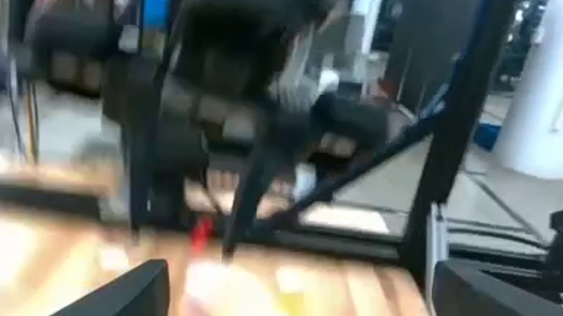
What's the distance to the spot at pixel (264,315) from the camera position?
516mm

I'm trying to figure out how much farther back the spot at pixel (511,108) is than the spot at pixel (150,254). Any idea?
3629mm

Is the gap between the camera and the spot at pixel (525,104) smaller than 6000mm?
yes

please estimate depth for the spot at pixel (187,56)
239mm

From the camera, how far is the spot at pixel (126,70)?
232mm

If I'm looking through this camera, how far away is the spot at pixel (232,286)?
556mm

